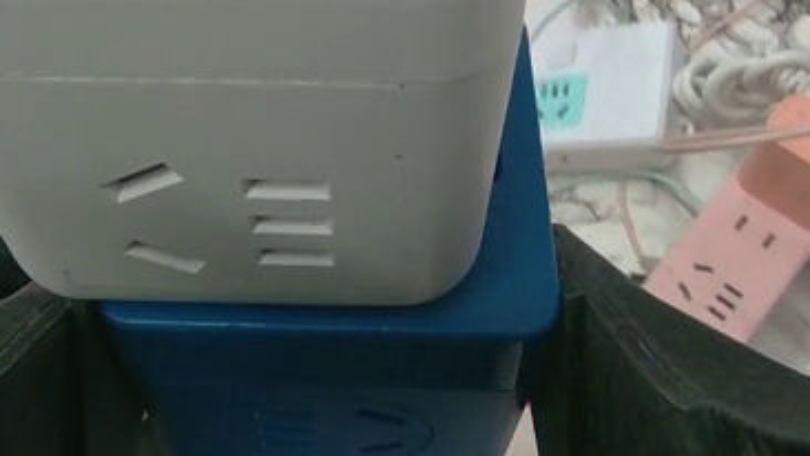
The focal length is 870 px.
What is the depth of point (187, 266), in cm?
9.7
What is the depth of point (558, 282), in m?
0.113
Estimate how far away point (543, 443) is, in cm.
12.8
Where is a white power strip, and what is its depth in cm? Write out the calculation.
Location: (600, 76)
Edge pixels: (607, 27), (607, 171)
Span in pixels = 171 − 27 = 144 px
Actual span ≈ 8.2 cm
Distance from the camera = focal length × actual span ÷ span in pixels = 870 × 8.2 ÷ 144 = 49.5 cm
